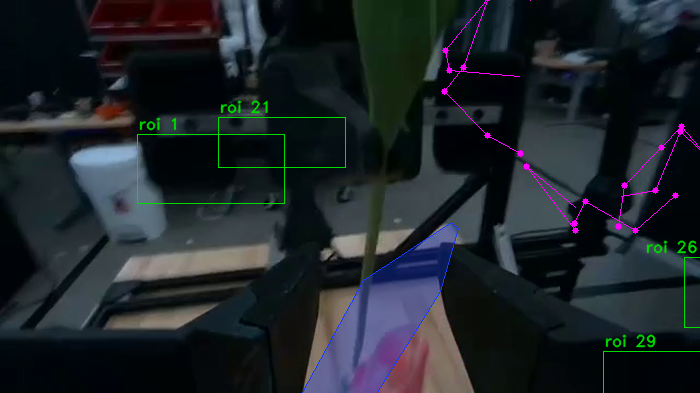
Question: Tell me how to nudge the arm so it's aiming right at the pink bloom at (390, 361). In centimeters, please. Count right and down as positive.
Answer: (1, 7)

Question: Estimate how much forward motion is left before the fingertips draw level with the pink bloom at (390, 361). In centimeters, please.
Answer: 3

